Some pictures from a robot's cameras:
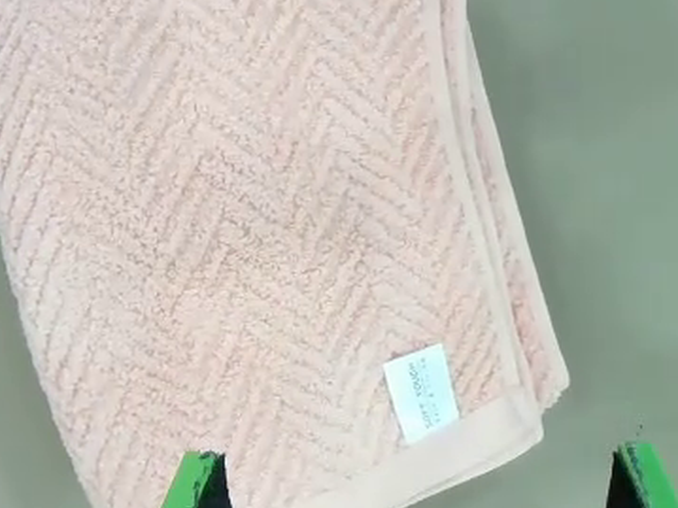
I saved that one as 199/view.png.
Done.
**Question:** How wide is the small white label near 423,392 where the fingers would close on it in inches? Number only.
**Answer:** 1

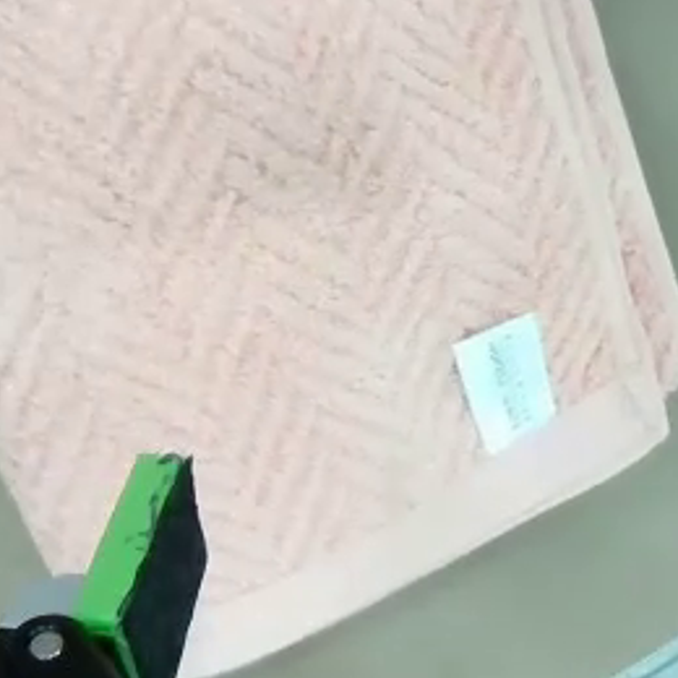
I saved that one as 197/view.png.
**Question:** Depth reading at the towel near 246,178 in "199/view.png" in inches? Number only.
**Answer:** 9

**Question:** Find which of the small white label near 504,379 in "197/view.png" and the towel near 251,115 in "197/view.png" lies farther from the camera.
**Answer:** small white label

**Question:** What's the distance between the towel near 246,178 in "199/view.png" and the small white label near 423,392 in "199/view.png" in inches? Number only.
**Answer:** 4

